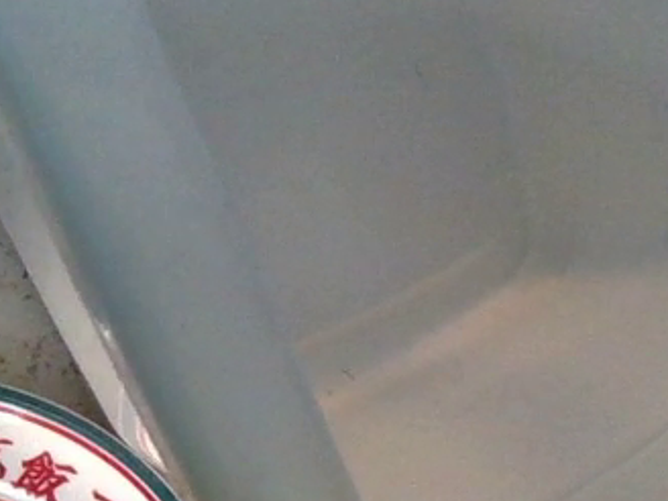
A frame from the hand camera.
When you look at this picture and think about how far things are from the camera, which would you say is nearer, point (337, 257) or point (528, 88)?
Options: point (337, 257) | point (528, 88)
point (337, 257)
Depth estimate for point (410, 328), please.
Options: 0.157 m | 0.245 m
0.245 m
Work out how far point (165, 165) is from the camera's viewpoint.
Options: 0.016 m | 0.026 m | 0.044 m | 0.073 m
0.073 m
